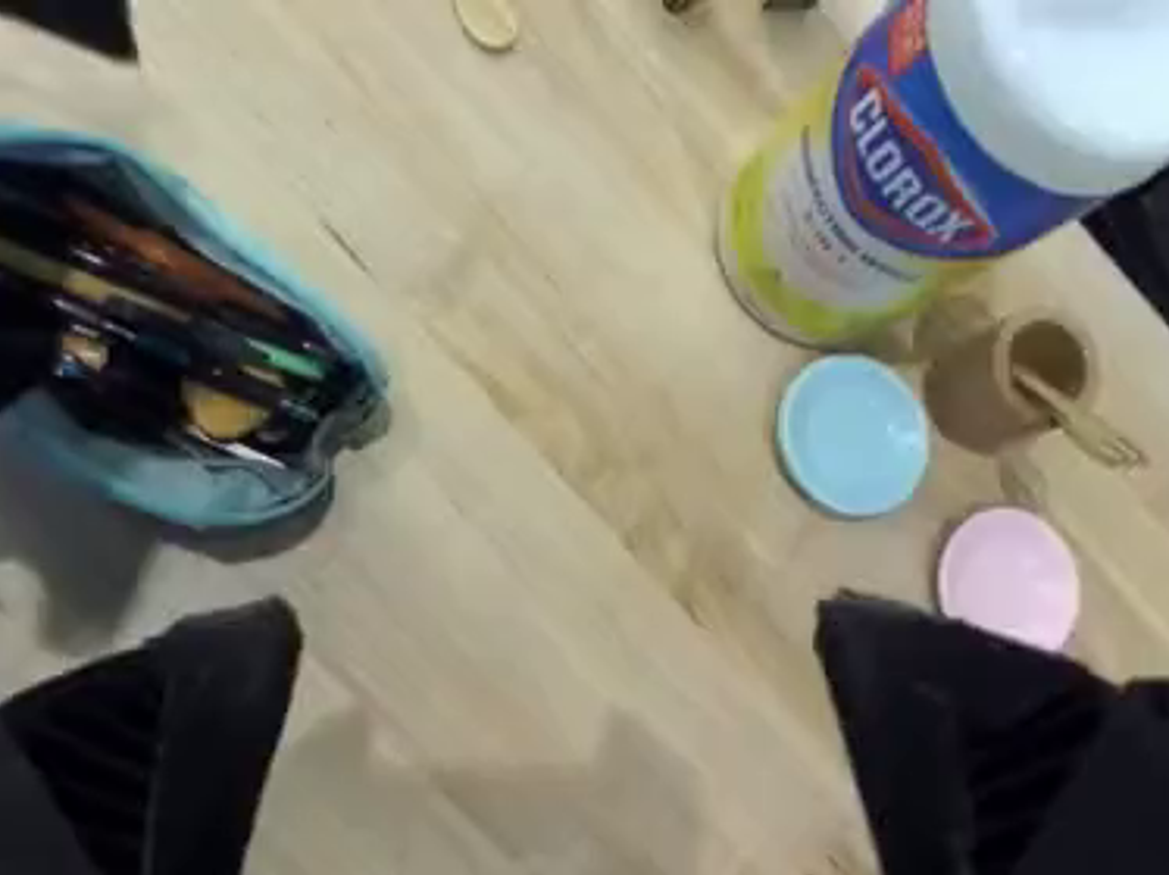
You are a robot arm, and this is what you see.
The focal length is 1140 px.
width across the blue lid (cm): 7.6
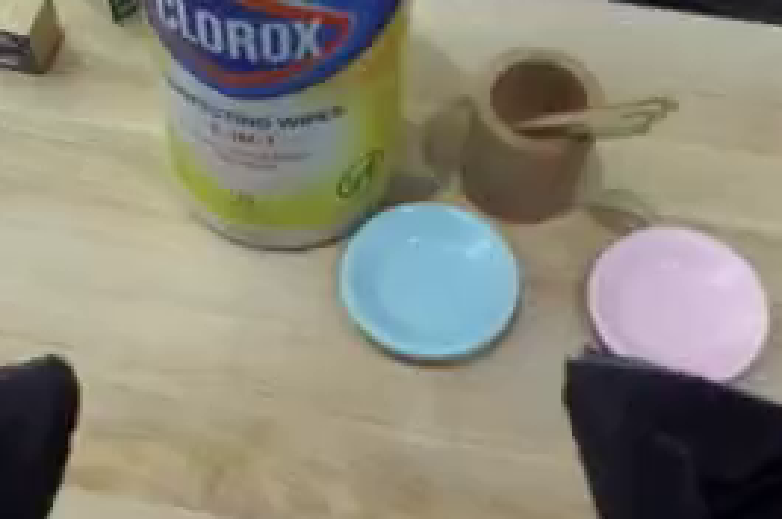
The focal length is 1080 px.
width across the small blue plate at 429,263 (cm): 7.8
